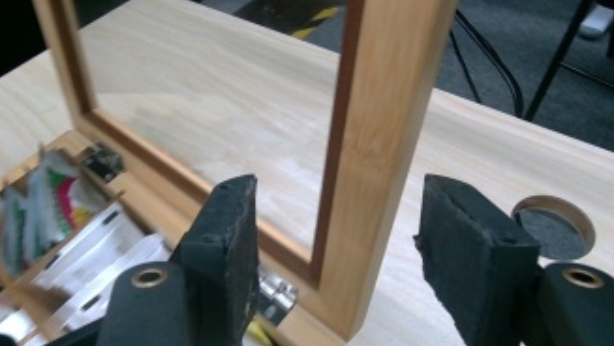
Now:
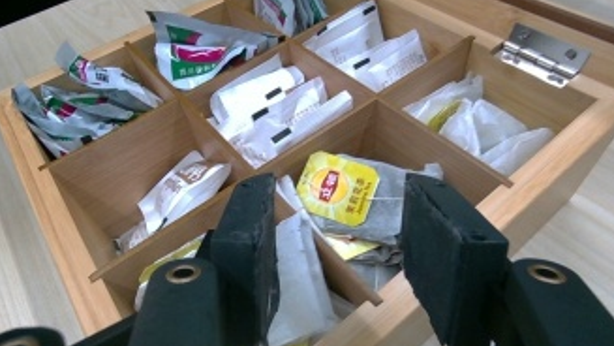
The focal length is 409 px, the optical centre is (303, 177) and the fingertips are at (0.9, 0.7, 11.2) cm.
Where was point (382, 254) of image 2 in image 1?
out of view
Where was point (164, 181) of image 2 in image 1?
out of view
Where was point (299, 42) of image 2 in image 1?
[23, 284]
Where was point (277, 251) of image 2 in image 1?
out of view
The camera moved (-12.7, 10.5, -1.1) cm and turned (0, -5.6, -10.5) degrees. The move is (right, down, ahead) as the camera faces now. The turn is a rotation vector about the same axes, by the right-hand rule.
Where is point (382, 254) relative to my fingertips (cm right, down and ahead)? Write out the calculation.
Same point in image 1: out of view, so can't triangulate
Depth by eye ≈ 17.2 cm
Right of the camera = (x − centre x) × depth ÷ focal length = (382 − 303) × 17.2 ÷ 409 = 3.3 cm
Down from the camera = (y − centre y) × depth ÷ focal length = (254 − 177) × 17.2 ÷ 409 = 3.2 cm
From the fingertips = (right, down, depth) − fingertips = (3.3, 3.2, 17.2) − (0.9, 0.7, 11.2) = (2.4, 2.5, 6.0) cm
If I closed now, would that point be between the fingertips? no
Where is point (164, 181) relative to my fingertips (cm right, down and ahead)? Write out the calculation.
Same point in image 1: out of view, so can't triangulate
Depth by eye ≈ 21.7 cm
Right of the camera = (x − centre x) × depth ÷ focal length = (164 − 303) × 21.7 ÷ 409 = -7.4 cm
Down from the camera = (y − centre y) × depth ÷ focal length = (181 − 177) × 21.7 ÷ 409 = 0.2 cm
From the fingertips = (right, down, depth) − fingertips = (-7.4, 0.2, 21.7) − (0.9, 0.7, 11.2) = (-8.3, -0.5, 10.5) cm
If I closed now, would that point be between the fingertips? no
